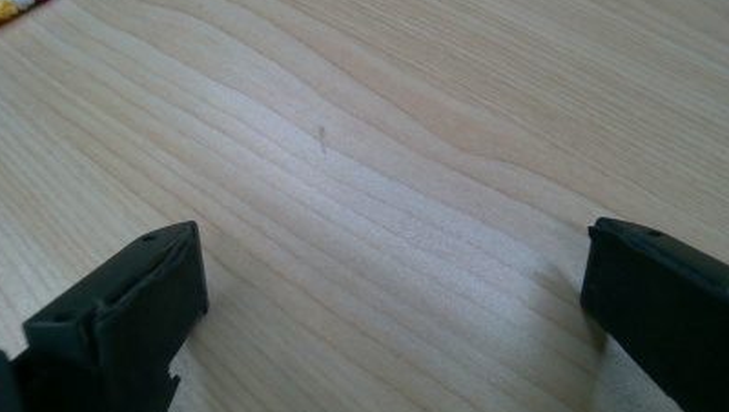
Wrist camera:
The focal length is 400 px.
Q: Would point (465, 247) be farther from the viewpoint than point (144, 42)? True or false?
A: False.
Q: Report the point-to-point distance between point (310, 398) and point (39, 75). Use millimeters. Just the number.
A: 136
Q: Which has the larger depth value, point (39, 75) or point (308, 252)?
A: point (39, 75)
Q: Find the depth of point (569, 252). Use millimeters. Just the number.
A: 105
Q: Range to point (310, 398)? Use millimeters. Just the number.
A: 88
